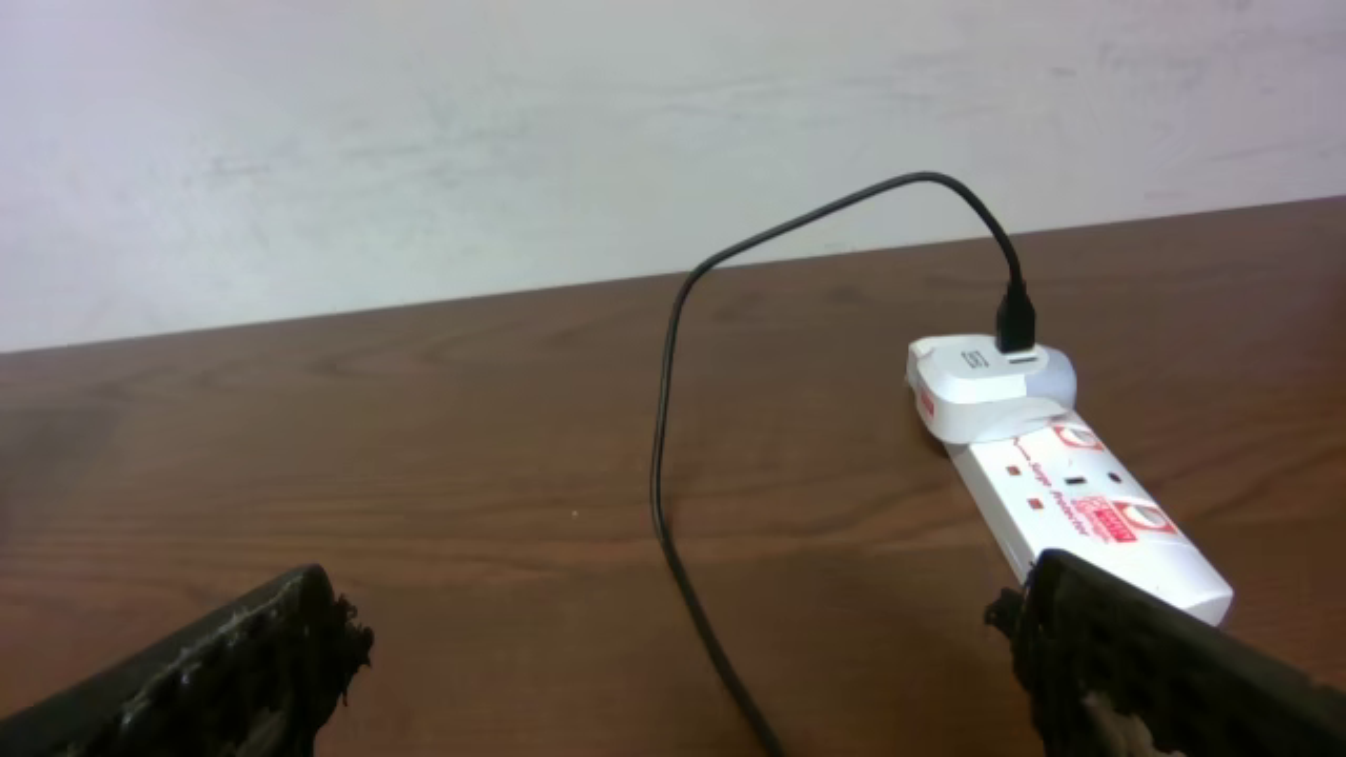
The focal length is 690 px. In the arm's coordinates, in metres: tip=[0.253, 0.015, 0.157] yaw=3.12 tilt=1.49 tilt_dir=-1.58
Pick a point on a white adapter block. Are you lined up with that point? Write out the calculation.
White adapter block: pixel (989, 379)
Where the gripper would land if lowered vertically: below the image
Gap right in the image ≈ 0.137 m
Gap up in the image ≈ 0.219 m
Image right, in the arm's axes = (cos(yaw), sin(yaw)) = (cos(3.12), sin(3.12)) = (-1.000, 0.022)
Image up, in the arm's axes = (-sin(yaw), cos(yaw)) = (-0.022, -1.000)
Move = gap right × image right + gap up × image up = 0.137 × (-1.000, 0.022) + 0.219 × (-0.022, -1.000) = (-0.142, -0.216) m
Target = tip + move = (0.253, 0.015) + (-0.142, -0.216) = (0.111, -0.201) m
Length of the move = √((-0.142)² + (-0.216)²) = 0.258 m
Lined up (within 0.02 m)? 0.258 ≥ 0.02, so no
